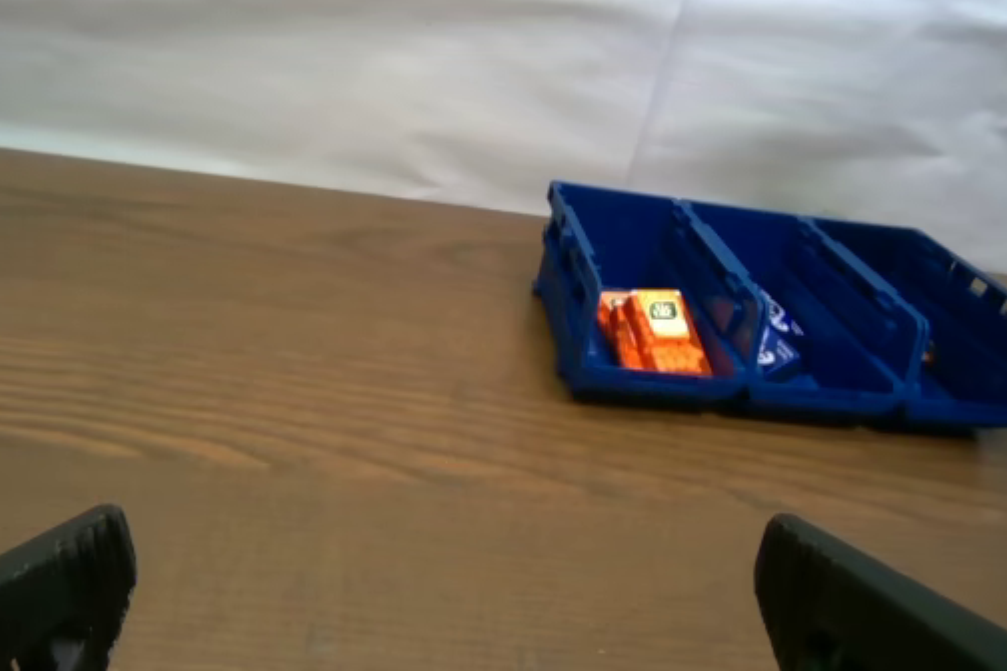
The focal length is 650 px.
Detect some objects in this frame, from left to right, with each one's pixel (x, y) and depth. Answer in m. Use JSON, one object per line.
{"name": "orange snack packet", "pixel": [660, 320], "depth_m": 0.399}
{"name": "blue snack packet", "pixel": [778, 356], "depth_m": 0.424}

